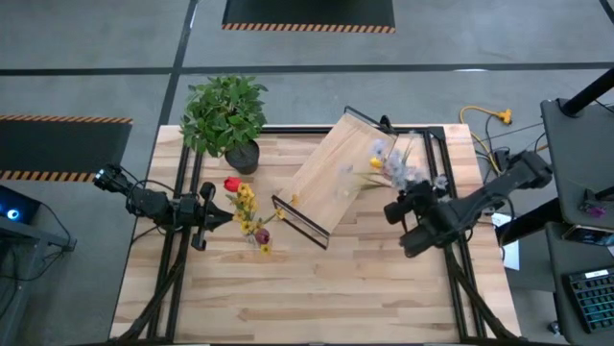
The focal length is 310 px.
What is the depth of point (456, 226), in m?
0.633
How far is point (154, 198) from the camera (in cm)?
76.8
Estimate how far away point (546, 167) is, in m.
0.685
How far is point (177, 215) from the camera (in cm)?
82.3
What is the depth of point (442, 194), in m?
0.802
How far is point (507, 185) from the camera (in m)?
0.643
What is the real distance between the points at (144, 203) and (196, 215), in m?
0.129
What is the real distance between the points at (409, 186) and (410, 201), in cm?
3.6
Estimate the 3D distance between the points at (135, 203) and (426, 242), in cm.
77.2
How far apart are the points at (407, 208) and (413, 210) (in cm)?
1.7
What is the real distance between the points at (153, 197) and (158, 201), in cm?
1.9
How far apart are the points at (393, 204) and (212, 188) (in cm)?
50.9
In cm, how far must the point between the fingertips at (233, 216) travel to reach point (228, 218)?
1.4
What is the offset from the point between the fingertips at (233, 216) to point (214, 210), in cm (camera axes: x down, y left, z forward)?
-1.6, 5.1, -0.4
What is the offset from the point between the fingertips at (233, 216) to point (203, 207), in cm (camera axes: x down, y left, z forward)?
-2.6, 8.3, 0.3
